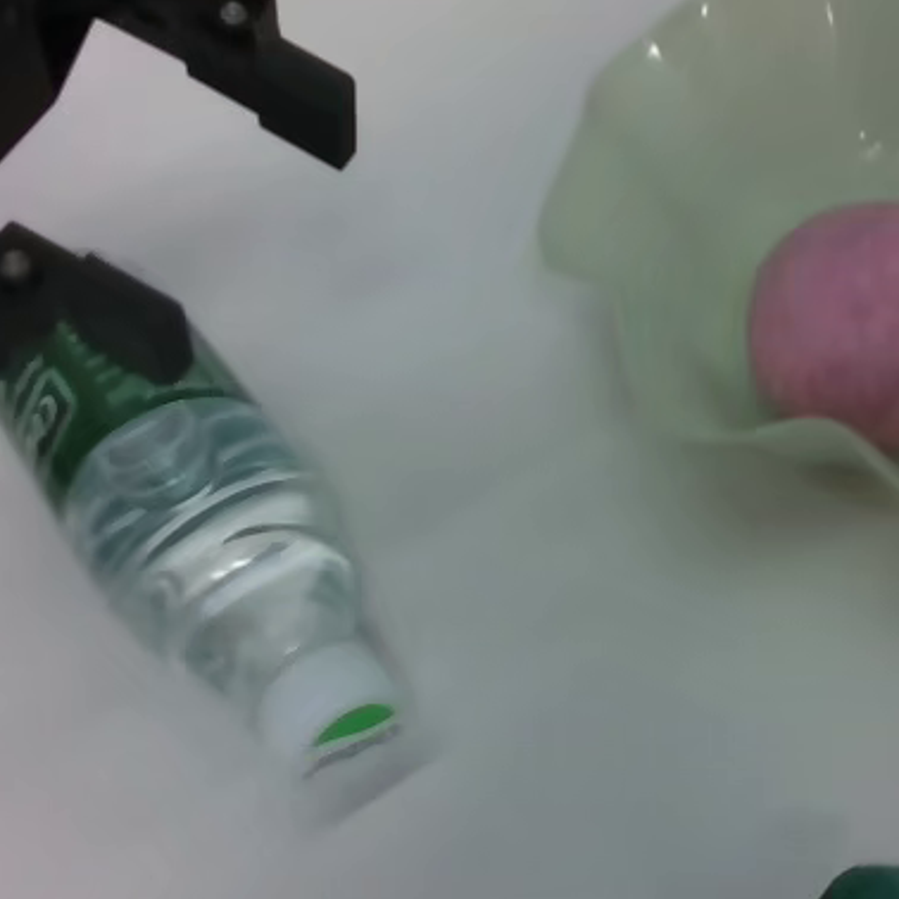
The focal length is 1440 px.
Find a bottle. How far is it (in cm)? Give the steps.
Position in the image: (189, 507)
Opposite edges: (131, 628), (315, 474)
Apparent span = √((315 − 131)² + (628 − 474)²) = 240 px
Real span ≈ 5.9 cm
Depth = focal length × real span / apparent span = 1440 × 5.9 / 240 = 35.4 cm
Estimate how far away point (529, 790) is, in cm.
34.7
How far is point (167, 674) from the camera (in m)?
0.378
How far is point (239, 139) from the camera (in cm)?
50.8
